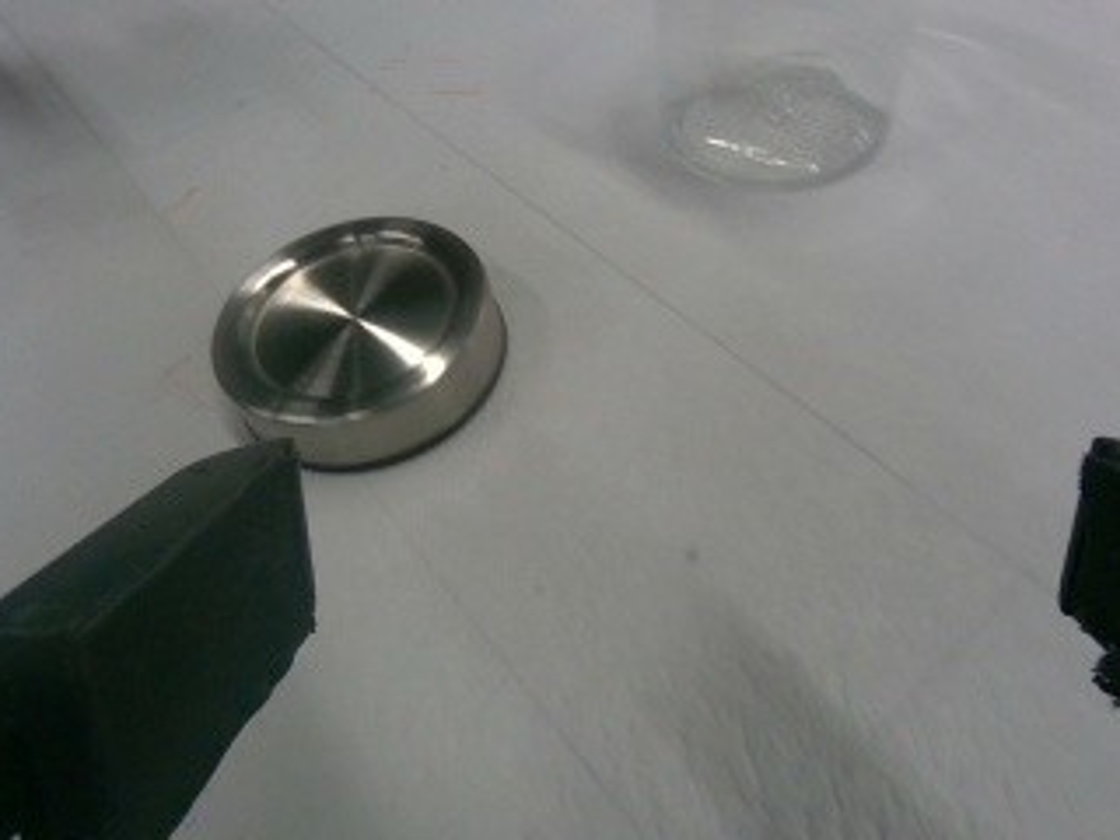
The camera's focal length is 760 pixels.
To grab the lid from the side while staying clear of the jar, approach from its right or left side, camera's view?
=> left
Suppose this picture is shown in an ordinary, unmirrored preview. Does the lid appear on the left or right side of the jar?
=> left
